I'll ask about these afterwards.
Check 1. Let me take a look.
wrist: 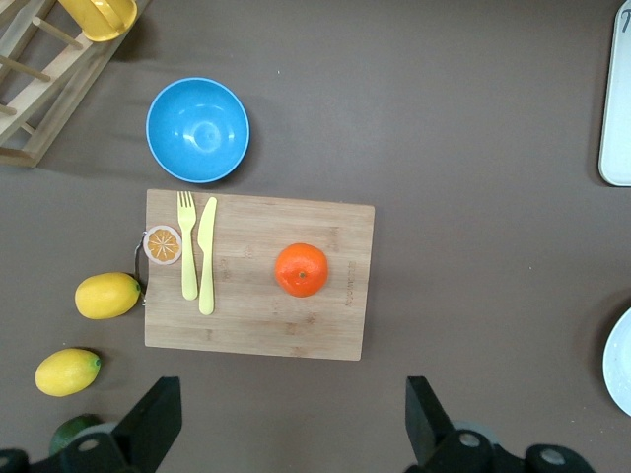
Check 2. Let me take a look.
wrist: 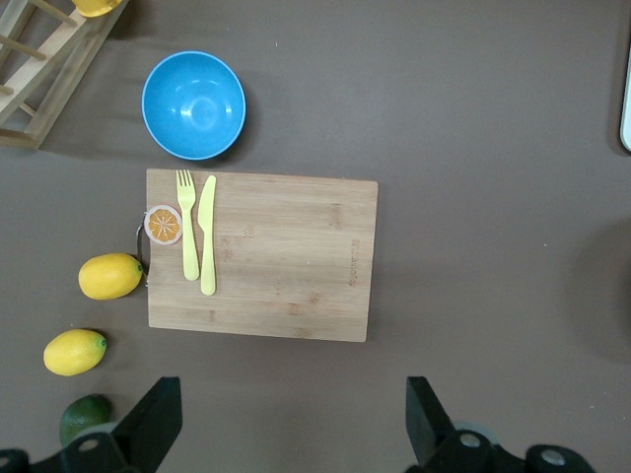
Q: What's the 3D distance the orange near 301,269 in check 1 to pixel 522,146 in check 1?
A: 37.3 centimetres
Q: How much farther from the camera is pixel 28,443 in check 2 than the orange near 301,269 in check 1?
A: 11.4 centimetres
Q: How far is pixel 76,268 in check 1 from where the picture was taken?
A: 56.8 centimetres
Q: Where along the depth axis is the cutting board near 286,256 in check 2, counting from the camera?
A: 55.1 centimetres
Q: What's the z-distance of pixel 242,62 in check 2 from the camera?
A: 52.8 centimetres
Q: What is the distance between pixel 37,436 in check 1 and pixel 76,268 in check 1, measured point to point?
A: 28.0 centimetres
